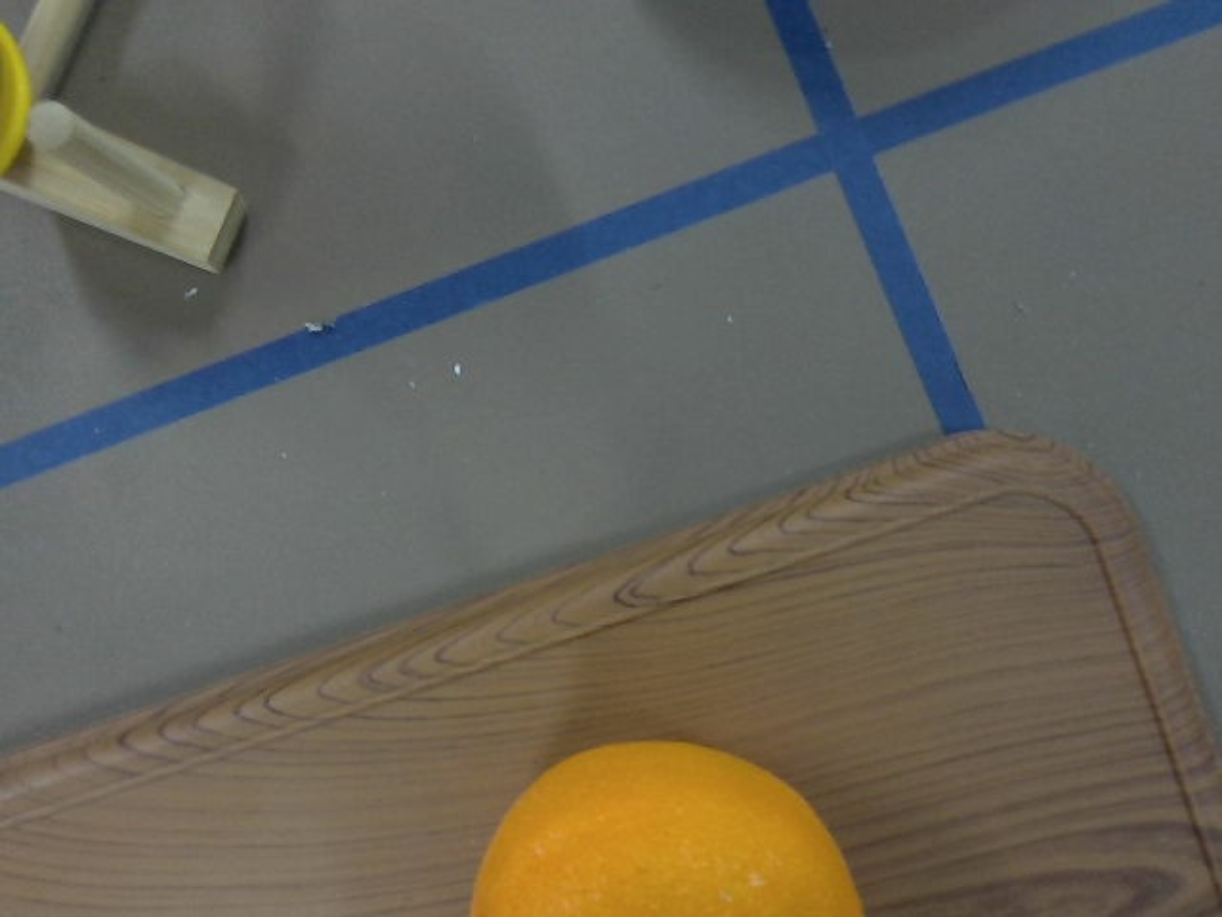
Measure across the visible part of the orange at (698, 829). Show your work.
Real span ≈ 6.1 cm
Opposite edges: (499, 829), (827, 829)
Apparent span = 827 - 499 = 328 px
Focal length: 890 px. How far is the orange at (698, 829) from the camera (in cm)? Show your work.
Distance = focal length × real span / apparent span = 890 × 6.1 / 328 = 16.6 cm
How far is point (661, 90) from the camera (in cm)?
21.8
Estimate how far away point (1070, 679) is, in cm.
19.3
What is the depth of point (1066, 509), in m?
0.20
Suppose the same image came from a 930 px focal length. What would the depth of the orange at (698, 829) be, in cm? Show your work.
Distance = focal length × real span / apparent span = 930 × 6.1 / 328 = 17.3 cm
